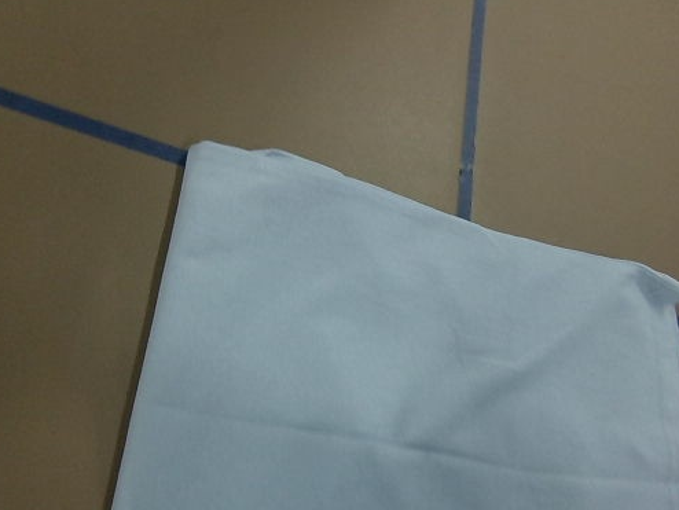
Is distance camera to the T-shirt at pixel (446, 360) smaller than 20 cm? No
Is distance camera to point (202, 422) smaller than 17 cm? No
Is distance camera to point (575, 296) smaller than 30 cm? No
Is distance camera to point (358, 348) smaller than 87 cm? Yes
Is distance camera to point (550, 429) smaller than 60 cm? Yes
